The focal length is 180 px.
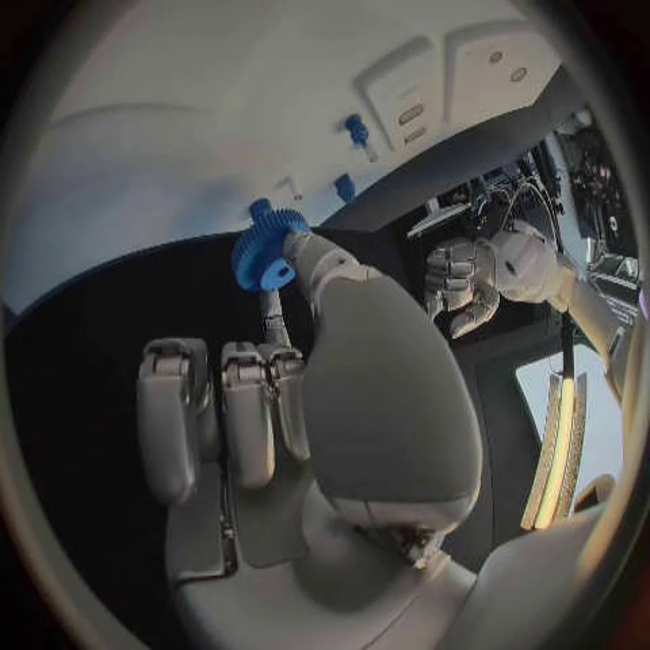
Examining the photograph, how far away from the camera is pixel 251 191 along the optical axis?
13.4 cm

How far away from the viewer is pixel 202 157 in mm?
77

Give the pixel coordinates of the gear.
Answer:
(266,252)

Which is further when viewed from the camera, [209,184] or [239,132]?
[209,184]

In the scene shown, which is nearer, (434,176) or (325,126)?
(325,126)

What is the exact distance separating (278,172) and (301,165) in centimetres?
2.1

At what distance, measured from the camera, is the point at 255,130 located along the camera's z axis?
8.2 centimetres

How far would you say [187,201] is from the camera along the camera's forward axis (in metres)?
0.098

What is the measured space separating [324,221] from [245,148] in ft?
0.725

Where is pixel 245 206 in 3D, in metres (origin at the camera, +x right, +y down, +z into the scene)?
(-0.069, -0.087, 0.149)

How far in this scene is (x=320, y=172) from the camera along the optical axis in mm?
157

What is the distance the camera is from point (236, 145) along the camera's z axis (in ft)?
0.277

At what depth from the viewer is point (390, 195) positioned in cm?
30.8

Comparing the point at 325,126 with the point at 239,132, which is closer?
the point at 239,132

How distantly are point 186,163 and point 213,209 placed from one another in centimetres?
5.3

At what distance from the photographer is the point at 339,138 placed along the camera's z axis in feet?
0.396

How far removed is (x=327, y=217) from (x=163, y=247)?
0.789 ft

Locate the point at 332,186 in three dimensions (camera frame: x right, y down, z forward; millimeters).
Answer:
(15, -130, 193)
